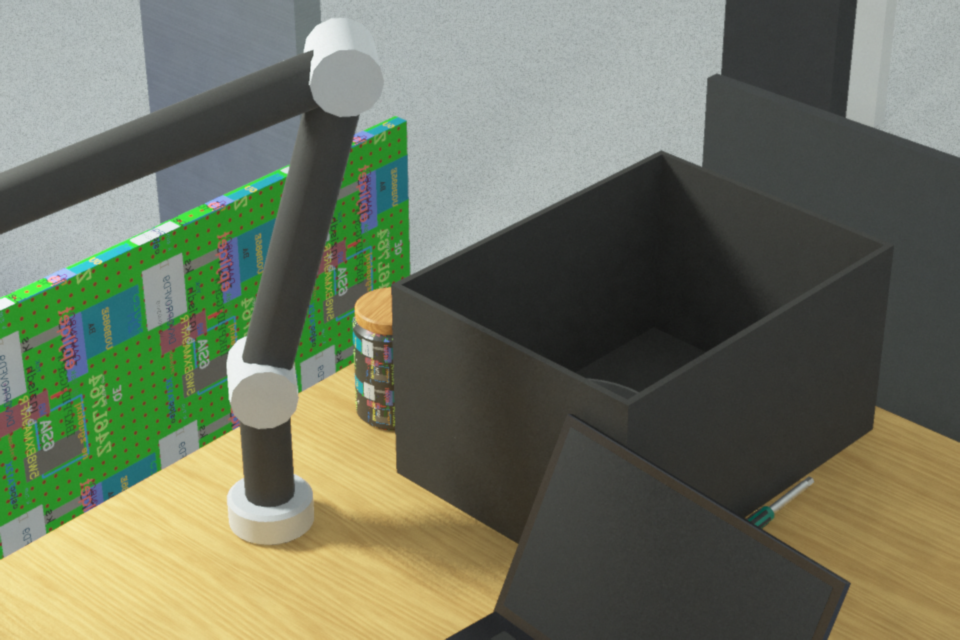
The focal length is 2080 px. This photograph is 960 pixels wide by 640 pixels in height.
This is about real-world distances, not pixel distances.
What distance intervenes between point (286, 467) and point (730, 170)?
3.002 ft

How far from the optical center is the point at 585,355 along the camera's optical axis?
226.2cm

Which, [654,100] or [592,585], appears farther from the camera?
[654,100]

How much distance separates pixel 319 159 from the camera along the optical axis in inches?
71.46

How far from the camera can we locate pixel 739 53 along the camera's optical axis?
364.2cm

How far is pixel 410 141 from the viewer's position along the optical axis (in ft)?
15.082

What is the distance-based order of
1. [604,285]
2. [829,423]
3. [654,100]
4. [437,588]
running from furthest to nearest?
[654,100], [604,285], [829,423], [437,588]

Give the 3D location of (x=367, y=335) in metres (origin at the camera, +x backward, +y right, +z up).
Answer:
(-2.115, -0.114, -0.016)

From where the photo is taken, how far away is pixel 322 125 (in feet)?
5.904

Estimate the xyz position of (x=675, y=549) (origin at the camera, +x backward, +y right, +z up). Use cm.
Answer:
(-176.6, 16.6, -19.5)

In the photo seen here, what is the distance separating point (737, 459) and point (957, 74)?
3.117 meters

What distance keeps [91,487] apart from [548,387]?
719 mm

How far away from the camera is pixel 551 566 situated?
1.857m

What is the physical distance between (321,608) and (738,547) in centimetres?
41.9

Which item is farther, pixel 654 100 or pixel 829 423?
pixel 654 100

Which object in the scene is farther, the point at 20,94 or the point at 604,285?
the point at 20,94

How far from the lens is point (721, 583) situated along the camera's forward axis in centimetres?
173.2

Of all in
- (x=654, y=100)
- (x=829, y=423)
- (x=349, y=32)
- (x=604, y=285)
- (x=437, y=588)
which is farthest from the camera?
(x=654, y=100)

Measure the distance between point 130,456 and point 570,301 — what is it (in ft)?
1.861

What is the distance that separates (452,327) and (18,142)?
285.7cm

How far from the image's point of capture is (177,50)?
367.2 cm

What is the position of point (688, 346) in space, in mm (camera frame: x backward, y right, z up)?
(-2305, 231, -29)

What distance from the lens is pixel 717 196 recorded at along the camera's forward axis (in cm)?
219.3
